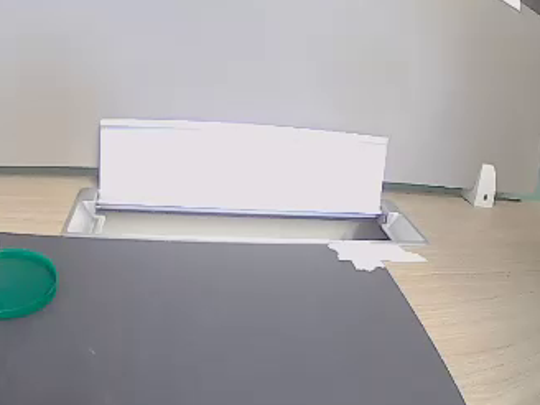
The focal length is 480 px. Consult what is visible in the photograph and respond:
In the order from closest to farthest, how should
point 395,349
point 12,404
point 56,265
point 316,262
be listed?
point 12,404 < point 395,349 < point 56,265 < point 316,262

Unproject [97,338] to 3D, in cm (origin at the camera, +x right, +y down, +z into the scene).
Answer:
(-10.3, 8.4, 26.1)

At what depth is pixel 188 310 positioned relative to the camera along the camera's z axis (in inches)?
11.94

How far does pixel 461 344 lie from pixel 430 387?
59mm

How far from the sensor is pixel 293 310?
1.046ft

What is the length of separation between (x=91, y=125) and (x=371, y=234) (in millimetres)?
314

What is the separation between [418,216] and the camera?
507 millimetres

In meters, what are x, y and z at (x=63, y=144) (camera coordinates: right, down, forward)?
(-0.216, -0.063, 0.456)

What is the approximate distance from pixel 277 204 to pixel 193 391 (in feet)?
0.954

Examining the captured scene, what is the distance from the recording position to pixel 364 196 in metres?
0.518

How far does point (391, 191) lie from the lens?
1.840 feet

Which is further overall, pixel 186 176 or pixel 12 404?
pixel 186 176

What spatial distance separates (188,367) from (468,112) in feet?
1.501

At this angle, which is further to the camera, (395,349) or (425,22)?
(425,22)

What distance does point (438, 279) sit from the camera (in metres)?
0.380

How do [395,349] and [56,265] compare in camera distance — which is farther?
[56,265]

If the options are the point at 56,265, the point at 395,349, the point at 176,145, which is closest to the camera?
the point at 395,349

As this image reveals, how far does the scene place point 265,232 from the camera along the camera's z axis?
47.0 centimetres

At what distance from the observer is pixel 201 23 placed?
0.432 meters

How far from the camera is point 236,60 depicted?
45.3 cm

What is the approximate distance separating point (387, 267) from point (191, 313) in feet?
0.589

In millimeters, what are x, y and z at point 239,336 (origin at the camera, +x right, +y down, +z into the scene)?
(-18, 84, 286)

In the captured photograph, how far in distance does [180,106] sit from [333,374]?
1.028 ft
